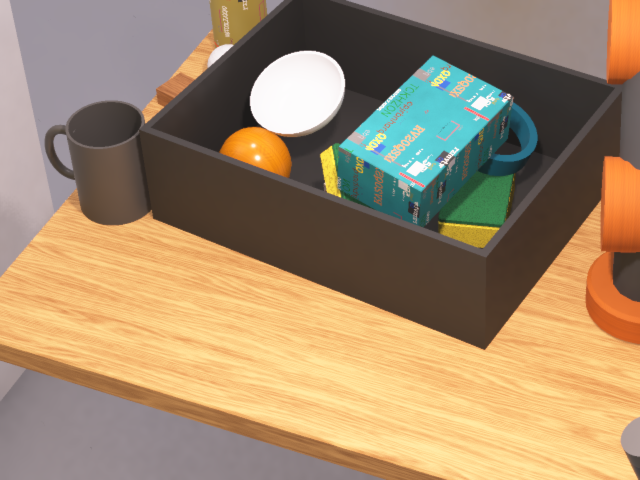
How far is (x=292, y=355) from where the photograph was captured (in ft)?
5.324

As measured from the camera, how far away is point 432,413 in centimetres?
155.6

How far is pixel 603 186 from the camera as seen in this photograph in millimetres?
1568

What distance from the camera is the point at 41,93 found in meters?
3.063

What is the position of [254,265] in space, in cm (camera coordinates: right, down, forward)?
(-6.7, 2.6, 172.3)

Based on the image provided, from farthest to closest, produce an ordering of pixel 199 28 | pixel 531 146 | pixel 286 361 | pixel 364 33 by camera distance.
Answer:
pixel 199 28
pixel 364 33
pixel 531 146
pixel 286 361

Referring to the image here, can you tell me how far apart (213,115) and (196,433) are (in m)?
0.737

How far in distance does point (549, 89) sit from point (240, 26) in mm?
394

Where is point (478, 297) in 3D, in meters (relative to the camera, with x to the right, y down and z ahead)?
(0.149, 0.054, 1.573)

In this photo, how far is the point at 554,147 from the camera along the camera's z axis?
181.2cm

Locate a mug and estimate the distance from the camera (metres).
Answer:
[105,169], 1.733 metres

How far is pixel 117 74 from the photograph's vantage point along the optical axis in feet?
10.152

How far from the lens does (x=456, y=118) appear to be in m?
1.653

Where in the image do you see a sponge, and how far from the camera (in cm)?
[478,209], 170.9 cm

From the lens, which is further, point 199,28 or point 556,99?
point 199,28

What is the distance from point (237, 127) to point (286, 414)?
416mm

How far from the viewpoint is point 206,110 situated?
70.57 inches

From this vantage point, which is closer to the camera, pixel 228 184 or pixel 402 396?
pixel 402 396

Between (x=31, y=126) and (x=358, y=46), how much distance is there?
67.3 cm
